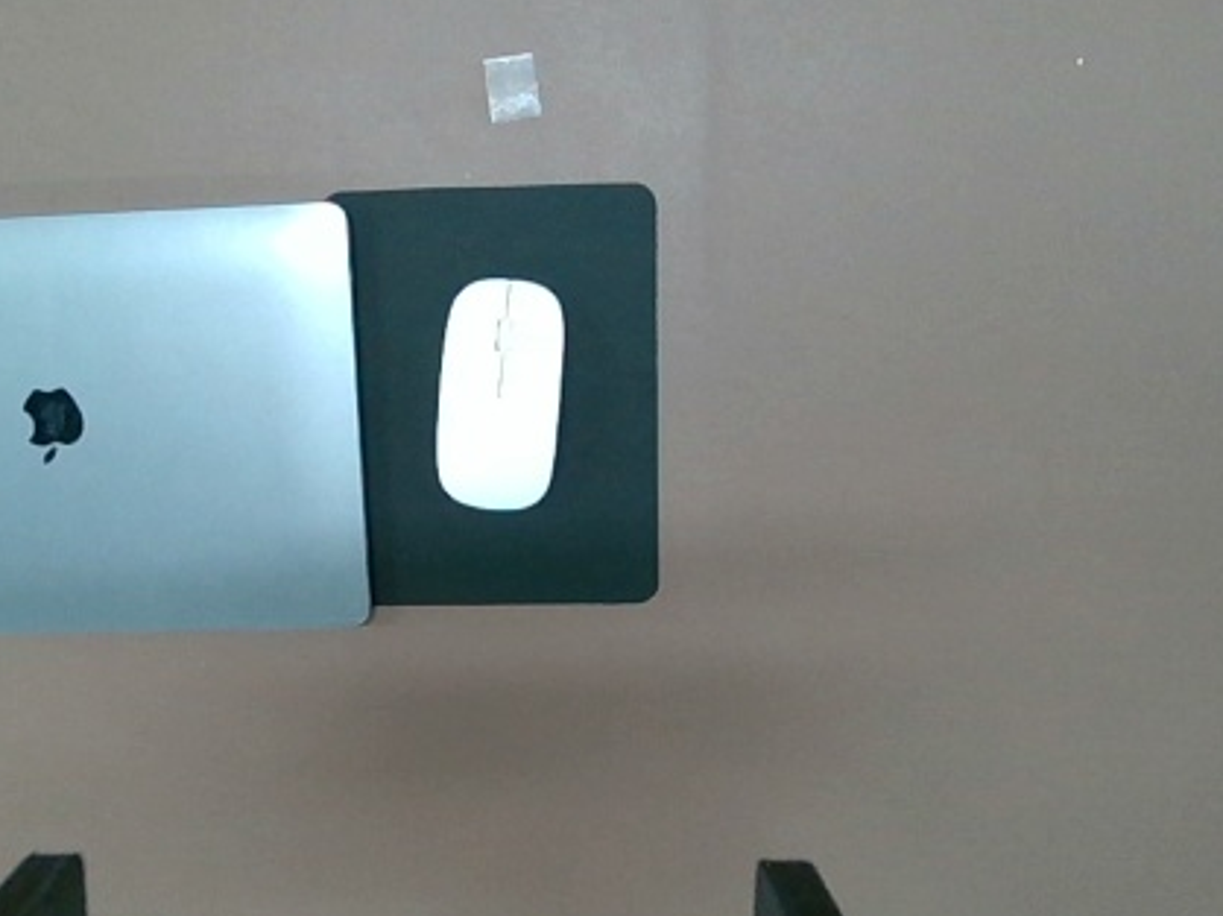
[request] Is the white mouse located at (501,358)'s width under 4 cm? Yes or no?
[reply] no
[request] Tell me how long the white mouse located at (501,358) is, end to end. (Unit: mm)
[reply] It's about 113 mm long.
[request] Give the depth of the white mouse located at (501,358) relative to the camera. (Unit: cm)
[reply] Looks like 55.0 cm.
